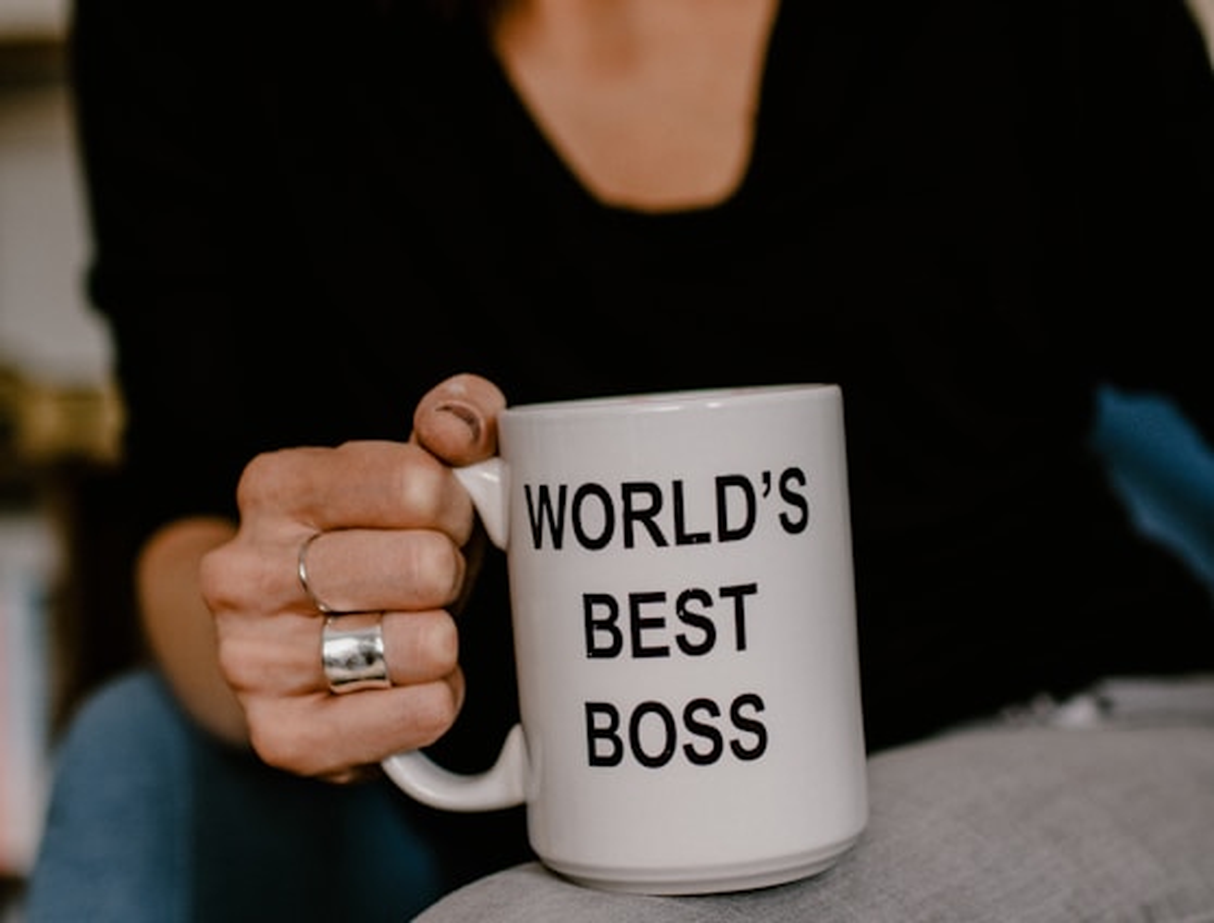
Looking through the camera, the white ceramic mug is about 20.8 inches away.
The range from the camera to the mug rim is 21.1 inches.
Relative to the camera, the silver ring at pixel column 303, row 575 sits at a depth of 22.8 inches.
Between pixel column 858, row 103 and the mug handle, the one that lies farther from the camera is pixel column 858, row 103.
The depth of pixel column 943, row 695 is 27.9 inches.
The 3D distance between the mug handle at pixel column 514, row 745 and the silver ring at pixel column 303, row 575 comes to 2.8 inches.
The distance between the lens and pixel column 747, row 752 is 21.0 inches.
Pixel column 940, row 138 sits 29.6 inches from the camera.
